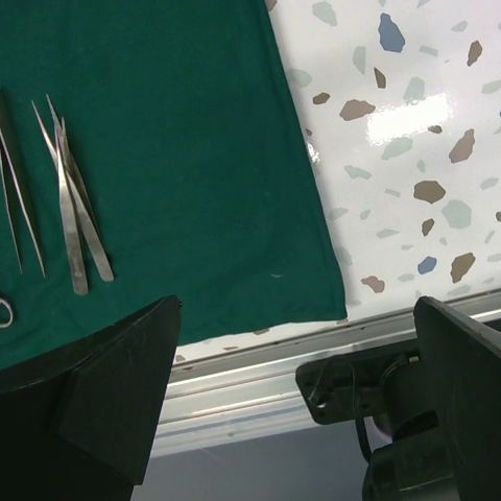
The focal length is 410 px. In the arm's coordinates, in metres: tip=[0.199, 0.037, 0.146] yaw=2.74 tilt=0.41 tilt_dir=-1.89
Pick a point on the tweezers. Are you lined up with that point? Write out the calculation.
Tweezers: pixel (7, 153)
Going straight down, the gripper lands at: (306, 190)
Offset right in the image: about -0.191 m
Offset up in the image: about 0.025 m
Image right, in the arm's axes = (cos(yaw), sin(yaw)) = (cos(2.74), sin(2.74)) = (-0.920, 0.391)
Image up, in the arm's axes = (-sin(yaw), cos(yaw)) = (-0.391, -0.920)
Move = offset right * image right + offset up * image up = -0.191 * (-0.920, 0.391) + 0.025 * (-0.391, -0.920) = (0.166, -0.098) m
Goal = tip + move = (0.199, 0.037) + (0.166, -0.098) = (0.365, -0.061) m
Length of the move = sqrt(0.166^2 + (-0.098)^2) = 0.193 m
Lined up (within 0.02 m)? 0.193 >= 0.02, so no
